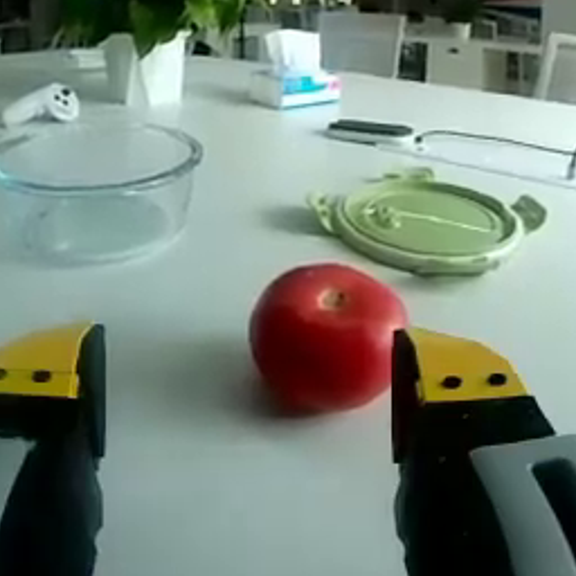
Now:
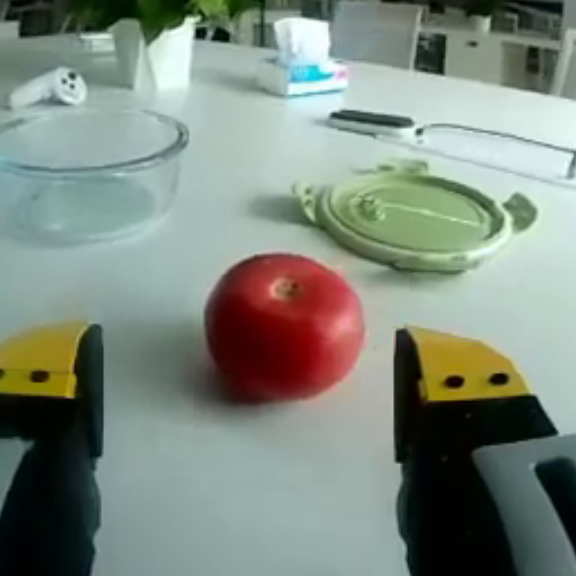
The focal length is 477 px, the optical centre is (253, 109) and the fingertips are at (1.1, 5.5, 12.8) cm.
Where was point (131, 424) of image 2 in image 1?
[146, 435]
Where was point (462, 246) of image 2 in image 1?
[479, 249]
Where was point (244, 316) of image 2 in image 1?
[290, 326]
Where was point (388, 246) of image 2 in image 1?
[408, 252]
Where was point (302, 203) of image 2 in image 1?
[318, 214]
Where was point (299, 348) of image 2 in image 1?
[353, 355]
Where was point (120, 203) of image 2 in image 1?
[131, 221]
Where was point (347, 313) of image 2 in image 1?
[393, 320]
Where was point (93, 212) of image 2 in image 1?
[103, 230]
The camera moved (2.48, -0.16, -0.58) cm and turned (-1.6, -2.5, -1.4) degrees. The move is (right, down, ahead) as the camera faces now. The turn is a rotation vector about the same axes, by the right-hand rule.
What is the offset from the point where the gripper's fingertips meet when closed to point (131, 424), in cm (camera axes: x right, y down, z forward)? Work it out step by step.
In image 1: (146, 435)
Lens distortion: too large to triangulate
Depth ≈ 16.9 cm
Right of the camera ≈ -5.3 cm
Down from the camera ≈ 13.7 cm
From the fingertips = (right, down, depth) − fingertips = (-5.3, 13.7, 16.9) − (1.1, 5.5, 12.8) = (-6.4, 8.2, 4.1) cm
Would the fingertips close on that exact spot? no
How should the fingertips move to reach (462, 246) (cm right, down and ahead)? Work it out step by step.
In image 1: (479, 249)
Lens distortion: too large to triangulate
Depth ≈ 31.5 cm
Right of the camera ≈ 15.2 cm
Down from the camera ≈ 10.0 cm
From the fingertips = (right, down, depth) − fingertips = (15.2, 10.0, 31.5) − (1.1, 5.5, 12.8) = (14.1, 4.5, 18.7) cm
Would the fingertips close on that exact spot? no
